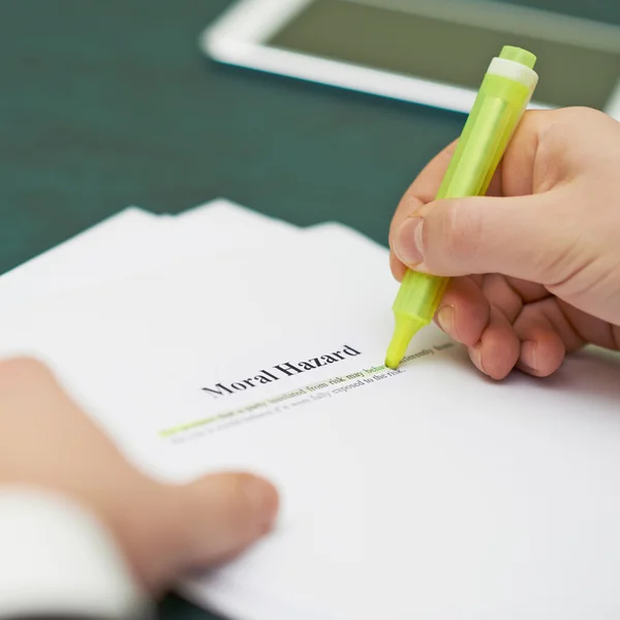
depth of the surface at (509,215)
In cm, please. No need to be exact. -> 45
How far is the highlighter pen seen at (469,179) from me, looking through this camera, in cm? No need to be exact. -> 47
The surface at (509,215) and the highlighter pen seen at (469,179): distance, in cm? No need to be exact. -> 3
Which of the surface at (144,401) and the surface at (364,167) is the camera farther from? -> surface at (364,167)
